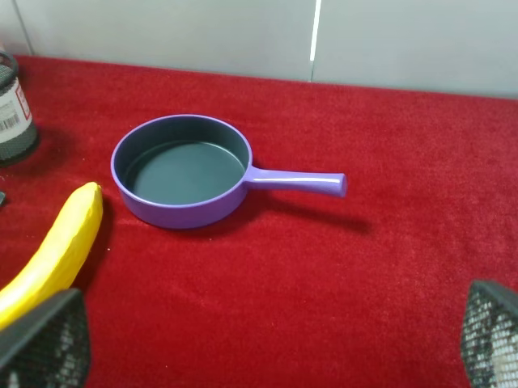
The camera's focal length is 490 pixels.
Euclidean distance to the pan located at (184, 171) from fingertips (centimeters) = 44.0
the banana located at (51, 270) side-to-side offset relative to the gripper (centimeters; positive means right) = -16.9
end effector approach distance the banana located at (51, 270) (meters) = 0.264
